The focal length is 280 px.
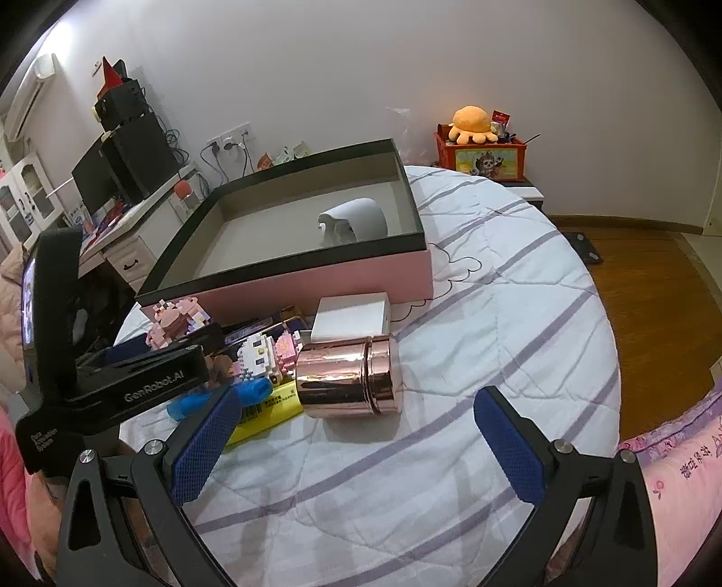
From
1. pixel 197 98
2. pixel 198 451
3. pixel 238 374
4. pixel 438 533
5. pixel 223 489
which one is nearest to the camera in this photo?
pixel 198 451

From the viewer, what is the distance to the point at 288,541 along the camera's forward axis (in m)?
0.11

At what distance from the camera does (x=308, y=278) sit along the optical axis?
196mm

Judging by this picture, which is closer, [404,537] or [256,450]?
[404,537]

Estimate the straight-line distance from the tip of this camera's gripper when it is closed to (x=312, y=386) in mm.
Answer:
26

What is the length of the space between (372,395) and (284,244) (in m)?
0.22

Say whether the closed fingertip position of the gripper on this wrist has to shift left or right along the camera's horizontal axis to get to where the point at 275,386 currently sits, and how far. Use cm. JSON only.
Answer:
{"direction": "left", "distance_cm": 5.5}

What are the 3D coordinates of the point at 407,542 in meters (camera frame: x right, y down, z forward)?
(0.026, 0.118, 0.104)

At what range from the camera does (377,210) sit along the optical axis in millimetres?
230

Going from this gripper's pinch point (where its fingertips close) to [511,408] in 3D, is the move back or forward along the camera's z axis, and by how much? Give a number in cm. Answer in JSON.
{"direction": "back", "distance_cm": 4.5}

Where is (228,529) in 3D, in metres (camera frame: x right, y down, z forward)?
(-0.080, 0.138, 0.121)

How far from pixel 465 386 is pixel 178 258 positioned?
336mm

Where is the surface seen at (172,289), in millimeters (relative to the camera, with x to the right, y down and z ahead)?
(-163, -18, 210)

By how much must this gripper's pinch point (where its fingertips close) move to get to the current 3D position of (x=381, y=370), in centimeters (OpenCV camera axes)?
(1.1, -0.7, 0.4)

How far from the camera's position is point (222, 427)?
8.9 cm

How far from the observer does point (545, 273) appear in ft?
0.63

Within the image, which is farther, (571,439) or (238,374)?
(238,374)

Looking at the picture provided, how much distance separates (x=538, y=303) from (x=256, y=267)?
210 mm

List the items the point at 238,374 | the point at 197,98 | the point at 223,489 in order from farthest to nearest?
1. the point at 197,98
2. the point at 238,374
3. the point at 223,489

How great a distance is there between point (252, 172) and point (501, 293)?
4.283 ft

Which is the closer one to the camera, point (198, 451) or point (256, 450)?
point (198, 451)

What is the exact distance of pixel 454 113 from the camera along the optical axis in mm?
883

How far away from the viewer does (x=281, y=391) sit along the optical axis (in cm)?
17.5

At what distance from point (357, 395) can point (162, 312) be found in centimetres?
16.8

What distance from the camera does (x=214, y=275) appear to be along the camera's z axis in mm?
198

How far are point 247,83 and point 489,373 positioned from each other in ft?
4.30

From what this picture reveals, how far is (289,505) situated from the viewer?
0.13 m
